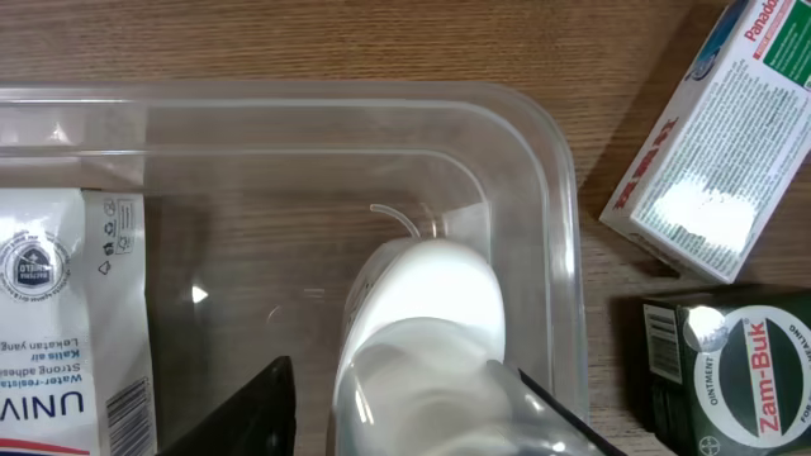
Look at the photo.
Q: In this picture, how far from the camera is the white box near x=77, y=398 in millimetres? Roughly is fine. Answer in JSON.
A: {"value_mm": 126}
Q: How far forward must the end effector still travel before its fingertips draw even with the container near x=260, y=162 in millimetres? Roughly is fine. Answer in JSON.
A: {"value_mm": 100}
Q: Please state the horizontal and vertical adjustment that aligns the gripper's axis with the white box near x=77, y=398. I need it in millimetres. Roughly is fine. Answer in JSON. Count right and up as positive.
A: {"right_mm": -100, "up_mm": -29}
